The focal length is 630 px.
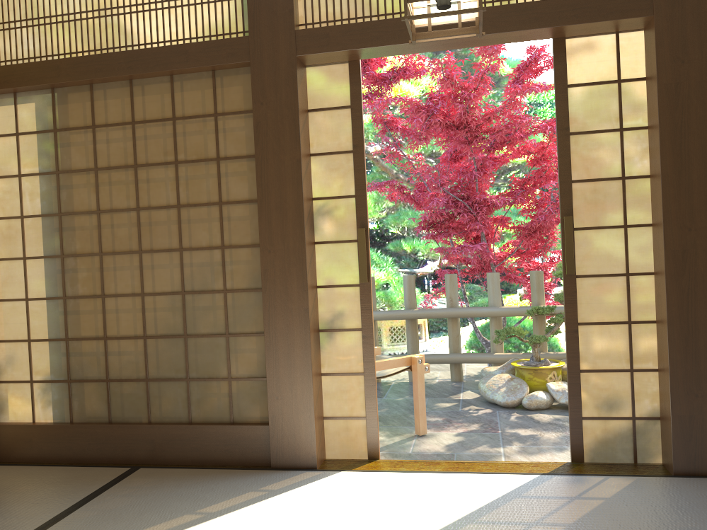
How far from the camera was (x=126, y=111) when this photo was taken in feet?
12.0

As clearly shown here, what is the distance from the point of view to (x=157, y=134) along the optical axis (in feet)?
11.9

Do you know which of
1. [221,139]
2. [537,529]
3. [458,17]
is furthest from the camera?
[221,139]

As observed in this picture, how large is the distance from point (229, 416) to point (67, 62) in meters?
2.24

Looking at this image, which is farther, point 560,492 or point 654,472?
point 654,472

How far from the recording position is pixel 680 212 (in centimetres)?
301

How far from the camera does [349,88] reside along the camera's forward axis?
11.5 feet

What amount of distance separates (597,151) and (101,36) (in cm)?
287

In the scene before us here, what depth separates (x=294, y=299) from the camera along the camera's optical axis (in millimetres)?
3390

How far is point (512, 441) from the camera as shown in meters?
4.05

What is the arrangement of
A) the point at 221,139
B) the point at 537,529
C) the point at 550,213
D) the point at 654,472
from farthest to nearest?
the point at 550,213, the point at 221,139, the point at 654,472, the point at 537,529

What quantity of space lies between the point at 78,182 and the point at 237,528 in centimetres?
223

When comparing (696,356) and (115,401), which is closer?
(696,356)

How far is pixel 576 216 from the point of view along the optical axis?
329cm

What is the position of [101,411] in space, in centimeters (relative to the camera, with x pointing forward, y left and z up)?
(373, 150, -87)

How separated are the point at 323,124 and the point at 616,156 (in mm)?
1578

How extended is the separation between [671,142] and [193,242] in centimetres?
255

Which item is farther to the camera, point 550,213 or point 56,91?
point 550,213

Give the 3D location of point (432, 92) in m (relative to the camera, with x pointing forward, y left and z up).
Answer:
(5.92, -0.74, 1.63)

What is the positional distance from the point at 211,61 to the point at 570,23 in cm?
188

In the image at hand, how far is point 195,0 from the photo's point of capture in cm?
355

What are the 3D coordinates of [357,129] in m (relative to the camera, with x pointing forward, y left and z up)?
(3.49, -0.02, 0.75)

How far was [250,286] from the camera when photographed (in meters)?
3.53
